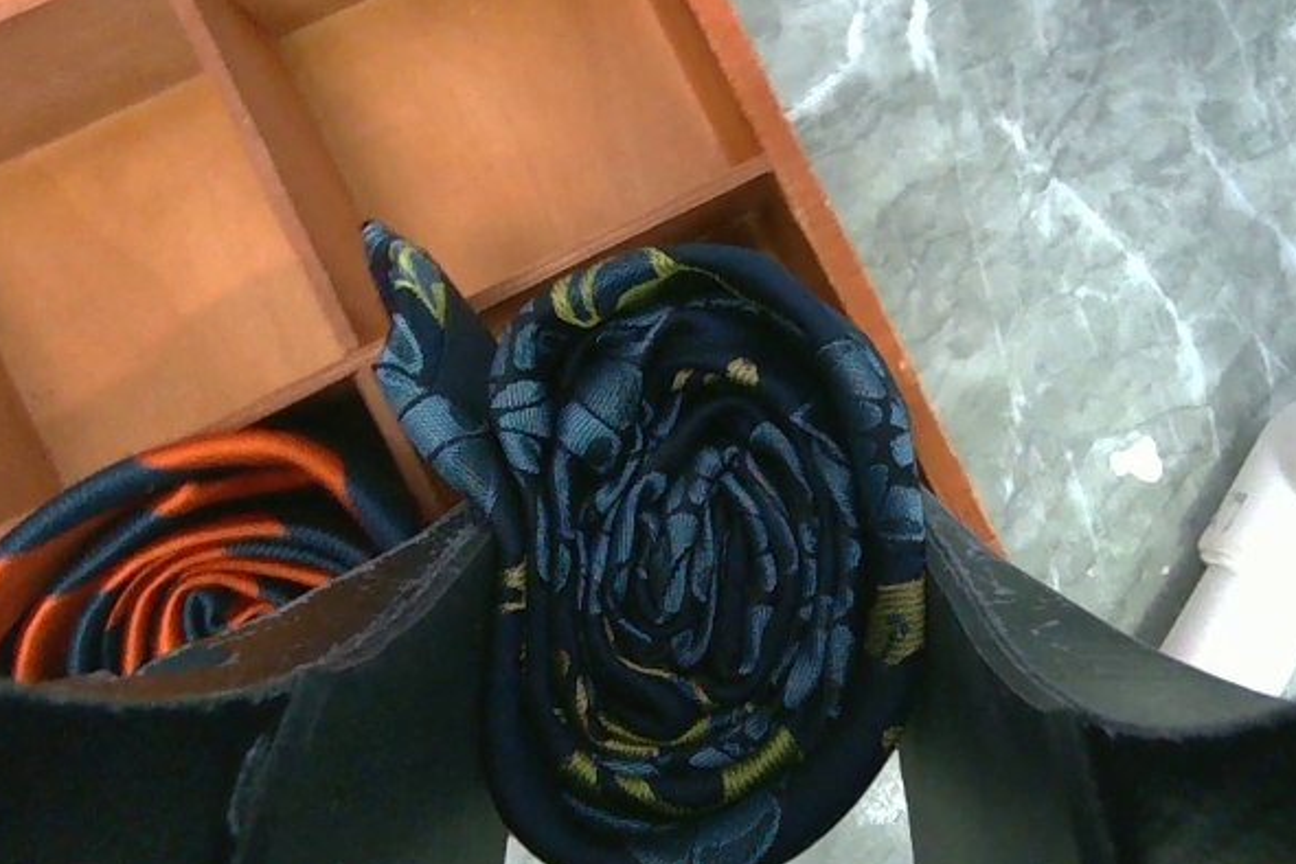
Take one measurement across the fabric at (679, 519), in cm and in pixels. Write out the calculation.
True size ≈ 4.9 cm
Edge pixels: (501, 568), (913, 456)
Size in pixels = √((913 − 501)² + (568 − 456)²) = 427 px
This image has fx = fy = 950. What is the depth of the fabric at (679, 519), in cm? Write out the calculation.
Depth = focal length × true size / size in pixels = 950 × 4.9 / 427 = 10.9 cm
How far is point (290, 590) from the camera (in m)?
0.173
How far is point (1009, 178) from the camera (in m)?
0.230
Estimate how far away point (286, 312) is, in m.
0.212
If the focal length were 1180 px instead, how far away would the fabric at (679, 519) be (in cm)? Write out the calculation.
Depth = focal length × true size / size in pixels = 1180 × 4.9 / 427 = 13.5 cm
